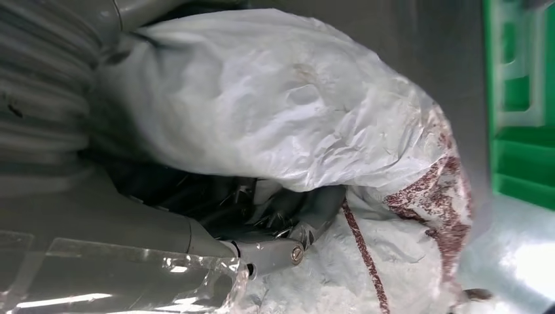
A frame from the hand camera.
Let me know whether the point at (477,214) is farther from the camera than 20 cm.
yep
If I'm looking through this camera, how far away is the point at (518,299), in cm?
45.2
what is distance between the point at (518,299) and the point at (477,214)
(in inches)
9.5
